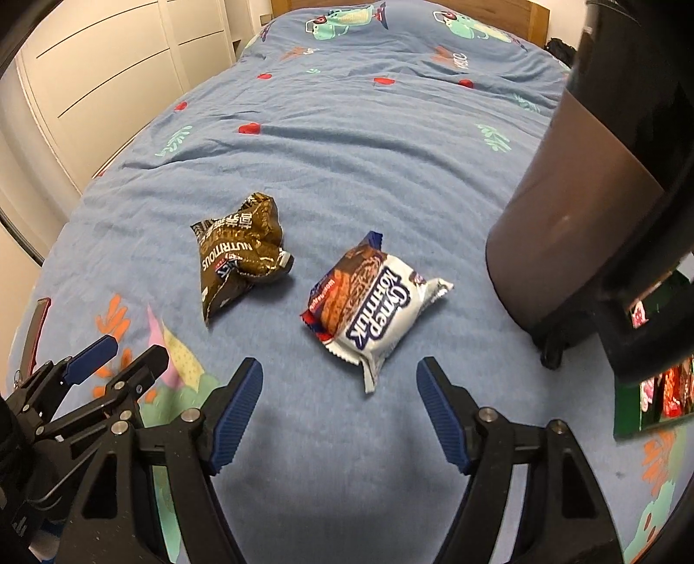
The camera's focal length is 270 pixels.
The picture puts the point at (183, 181) at a depth of 11in.
Measured from the camera, the point at (469, 162) is 10in away.
The segment joining the point at (156, 282) and the point at (366, 295) has a length of 7in.
Between the point at (514, 117) and the point at (216, 329), the one lying at greater depth is the point at (514, 117).
Measured point to point, the point at (216, 329) and the point at (469, 162) are 12in apart.
Depth-wise, of the point at (156, 282) and the point at (197, 443), the nearer is the point at (197, 443).
The distance between the lens and the point at (366, 295) is 6in.
The estimated distance from the point at (197, 443) to the point at (183, 181) is 12in.
